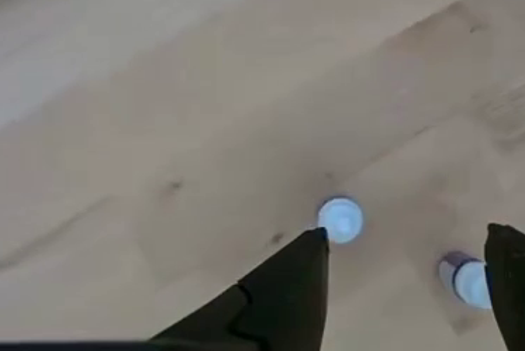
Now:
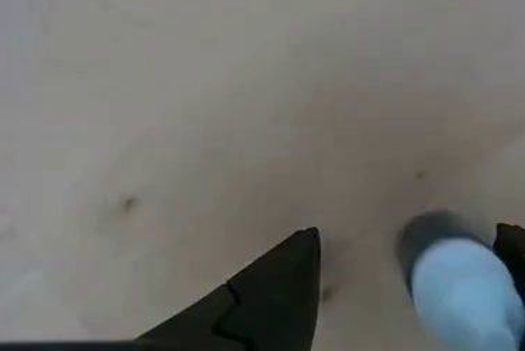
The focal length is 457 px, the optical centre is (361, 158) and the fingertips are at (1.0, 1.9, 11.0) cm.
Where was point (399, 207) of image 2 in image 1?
[319, 193]
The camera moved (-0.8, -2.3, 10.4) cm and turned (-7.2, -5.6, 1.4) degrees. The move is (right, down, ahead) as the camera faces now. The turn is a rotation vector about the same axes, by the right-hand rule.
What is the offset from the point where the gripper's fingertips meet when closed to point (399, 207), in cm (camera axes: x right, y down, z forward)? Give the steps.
Same point in image 1: (319, 193)
Lens distortion: small
Without the rotation = (319, 193) rotated by (7.2, 5.6, -1.4) degrees = (364, 136)
Disparity in y = 136 - 207 = -71 px
Pixels from centre = 136 - 158 = -22 px
Depth = (focal length · move down - pixels from centre · move ahead) / disparity = (457 · (-2.3) - (-22) · 10.4) / (-71) = (-1051.1 - (-228.8)) / (-71) = -822.3 / (-71) = 11.6 cm
Right of the camera = (x - centre x) · depth / focal length = (399 - 361) · 11.6 / 457 = 1.0 cm
Down from the camera = (y - centre y) · depth / focal length = (207 - 158) · 11.6 / 457 = 1.2 cm
From the fingertips = (right, down, depth) - fingertips = (1.0, 1.2, 11.6) - (1.0, 1.9, 11.0) = (0.0, -0.7, 0.6) cm
Between the fingers? maybe
